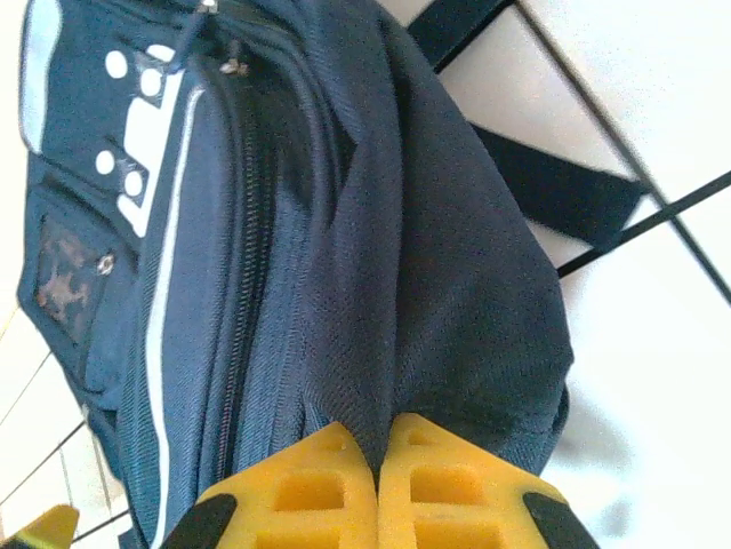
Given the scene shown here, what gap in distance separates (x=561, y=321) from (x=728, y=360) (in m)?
0.050

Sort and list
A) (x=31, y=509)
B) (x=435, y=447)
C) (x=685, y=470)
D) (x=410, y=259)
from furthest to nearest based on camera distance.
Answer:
(x=31, y=509) > (x=685, y=470) > (x=410, y=259) > (x=435, y=447)

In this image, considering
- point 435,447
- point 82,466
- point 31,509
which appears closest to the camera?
point 435,447

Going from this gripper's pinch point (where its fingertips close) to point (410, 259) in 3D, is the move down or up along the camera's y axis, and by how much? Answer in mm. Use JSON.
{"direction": "up", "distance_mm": 40}

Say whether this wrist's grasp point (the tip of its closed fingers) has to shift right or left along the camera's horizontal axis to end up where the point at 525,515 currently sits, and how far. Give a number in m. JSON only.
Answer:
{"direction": "right", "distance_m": 0.018}

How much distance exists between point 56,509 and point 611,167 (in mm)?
409

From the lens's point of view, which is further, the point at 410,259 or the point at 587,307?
the point at 587,307

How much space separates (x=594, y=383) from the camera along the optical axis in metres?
0.158

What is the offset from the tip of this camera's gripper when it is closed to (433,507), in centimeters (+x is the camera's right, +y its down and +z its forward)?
(0.7, -0.4, -3.3)

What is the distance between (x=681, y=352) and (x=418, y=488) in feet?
0.383

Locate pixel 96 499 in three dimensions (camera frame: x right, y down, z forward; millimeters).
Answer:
(-268, 219, 446)

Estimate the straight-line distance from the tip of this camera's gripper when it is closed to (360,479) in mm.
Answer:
27

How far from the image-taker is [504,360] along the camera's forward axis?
125 millimetres

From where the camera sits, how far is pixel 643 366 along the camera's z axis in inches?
5.83

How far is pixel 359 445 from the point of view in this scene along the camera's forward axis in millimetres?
77

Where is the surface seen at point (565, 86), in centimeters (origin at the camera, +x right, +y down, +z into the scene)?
(7.2, -6.9, 16.1)

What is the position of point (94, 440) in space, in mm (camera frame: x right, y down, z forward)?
(-269, 160, 444)

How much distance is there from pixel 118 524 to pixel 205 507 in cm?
45.6

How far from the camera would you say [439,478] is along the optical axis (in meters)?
0.071

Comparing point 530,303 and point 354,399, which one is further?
point 530,303

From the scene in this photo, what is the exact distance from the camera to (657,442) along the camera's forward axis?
14.6 cm

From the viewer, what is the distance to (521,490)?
6.3cm

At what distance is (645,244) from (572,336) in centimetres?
3.9

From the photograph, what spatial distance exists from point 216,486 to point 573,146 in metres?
0.155

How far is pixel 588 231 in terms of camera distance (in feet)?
0.517

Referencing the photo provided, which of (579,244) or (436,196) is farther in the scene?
(579,244)

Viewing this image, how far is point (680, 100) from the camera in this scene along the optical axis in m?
0.140
